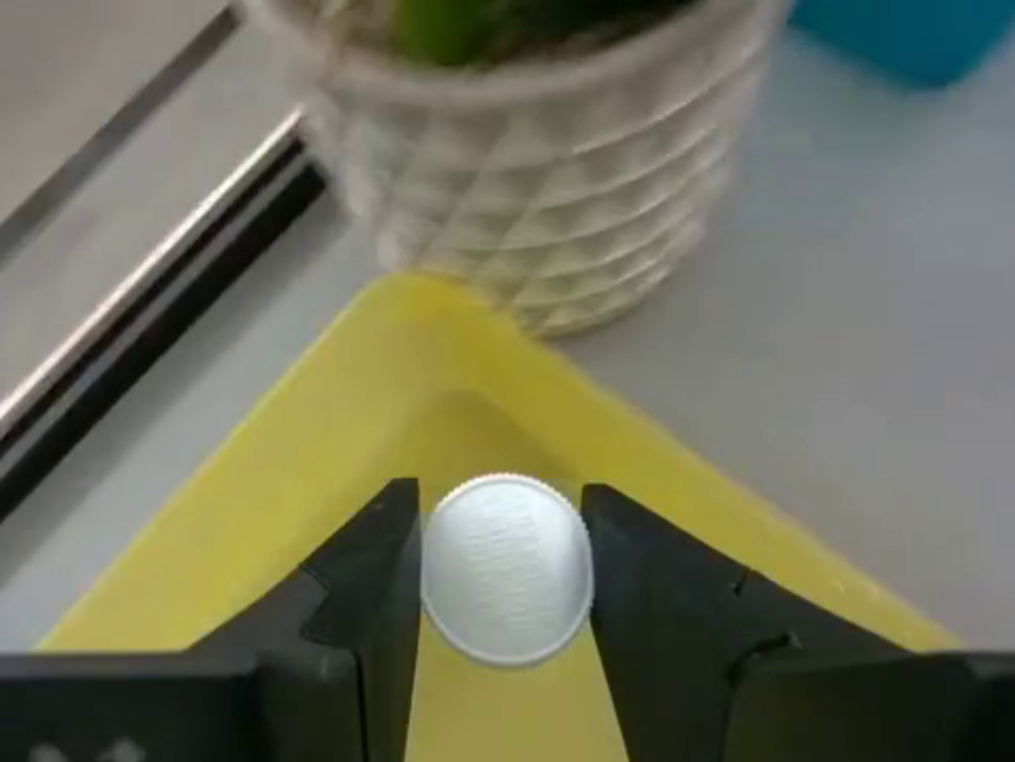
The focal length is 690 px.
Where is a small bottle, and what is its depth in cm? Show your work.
Pixel: (504, 566)
Edge pixels: (507, 474), (507, 667)
Apparent size = 667 − 474 = 193 px
Actual size ≈ 2.7 cm
Depth = focal length × actual size / apparent size = 690 × 2.7 / 193 = 9.7 cm
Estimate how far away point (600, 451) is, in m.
0.21
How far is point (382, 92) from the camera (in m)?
0.14
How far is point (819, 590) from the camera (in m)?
0.17
